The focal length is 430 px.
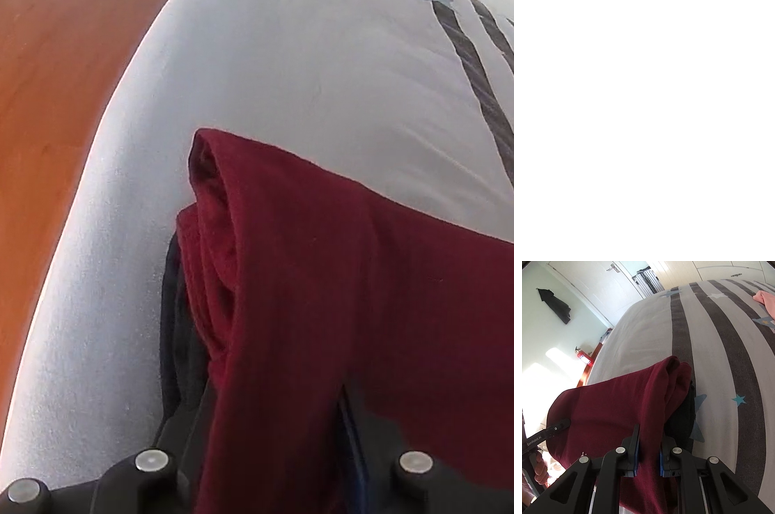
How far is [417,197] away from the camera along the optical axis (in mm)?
219

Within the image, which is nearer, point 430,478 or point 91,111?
point 430,478

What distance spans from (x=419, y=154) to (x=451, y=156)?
1.20 inches

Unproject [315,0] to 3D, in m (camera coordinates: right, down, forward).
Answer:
(0.049, -0.227, 0.324)

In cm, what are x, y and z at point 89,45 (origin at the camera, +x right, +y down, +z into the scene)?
(-43.6, -53.8, 93.3)

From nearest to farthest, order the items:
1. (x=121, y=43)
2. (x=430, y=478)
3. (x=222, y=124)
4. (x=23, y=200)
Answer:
(x=430, y=478), (x=222, y=124), (x=23, y=200), (x=121, y=43)

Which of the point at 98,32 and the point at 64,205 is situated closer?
the point at 64,205

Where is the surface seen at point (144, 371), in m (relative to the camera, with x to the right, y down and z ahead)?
(-0.036, 0.036, 0.129)

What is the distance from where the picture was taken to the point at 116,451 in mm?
113

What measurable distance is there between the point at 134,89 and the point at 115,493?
0.186 meters

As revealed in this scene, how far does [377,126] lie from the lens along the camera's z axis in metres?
0.245

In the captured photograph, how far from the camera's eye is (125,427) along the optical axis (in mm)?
118

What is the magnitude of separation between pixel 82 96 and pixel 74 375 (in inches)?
34.63

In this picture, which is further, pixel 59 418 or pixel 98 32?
pixel 98 32

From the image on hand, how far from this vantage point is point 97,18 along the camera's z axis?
1004mm

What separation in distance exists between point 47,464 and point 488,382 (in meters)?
0.163

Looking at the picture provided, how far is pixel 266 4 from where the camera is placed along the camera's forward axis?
293 mm

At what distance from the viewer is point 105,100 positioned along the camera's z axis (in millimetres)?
844

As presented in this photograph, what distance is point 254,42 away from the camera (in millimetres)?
256

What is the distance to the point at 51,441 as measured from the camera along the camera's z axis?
4.21 inches

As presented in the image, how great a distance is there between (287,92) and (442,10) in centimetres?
35.2

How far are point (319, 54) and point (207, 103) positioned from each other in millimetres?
116

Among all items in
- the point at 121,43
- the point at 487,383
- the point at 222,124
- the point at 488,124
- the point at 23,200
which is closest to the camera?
the point at 487,383
